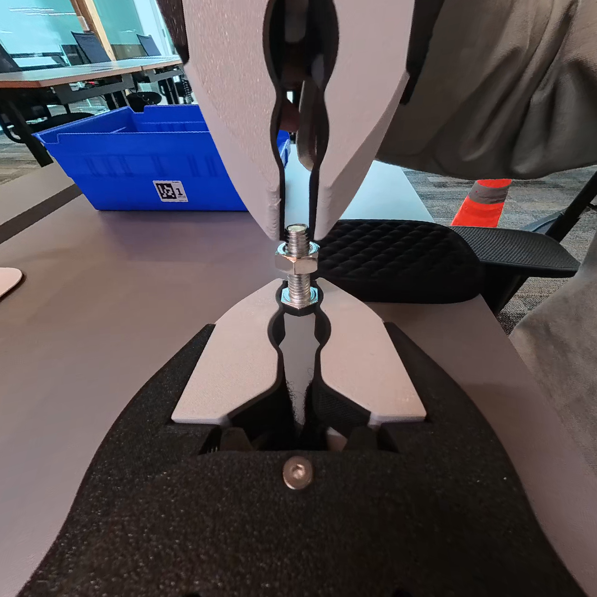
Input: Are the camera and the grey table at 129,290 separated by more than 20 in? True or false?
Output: False.
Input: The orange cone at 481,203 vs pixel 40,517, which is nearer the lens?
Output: Pixel 40,517.
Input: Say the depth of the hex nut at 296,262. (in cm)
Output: About 9.3 cm.
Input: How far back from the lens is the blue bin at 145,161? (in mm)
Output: About 319 mm.
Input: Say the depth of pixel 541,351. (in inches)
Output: About 7.8 in.
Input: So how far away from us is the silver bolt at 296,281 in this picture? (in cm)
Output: About 10.2 cm.
